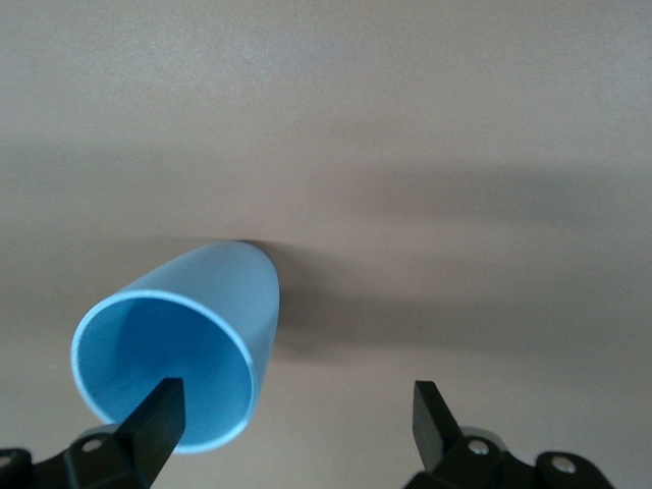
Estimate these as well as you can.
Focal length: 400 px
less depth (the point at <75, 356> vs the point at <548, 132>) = point at <75, 356>
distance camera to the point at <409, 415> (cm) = 29
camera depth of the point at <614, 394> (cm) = 27
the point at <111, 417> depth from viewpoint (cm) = 17
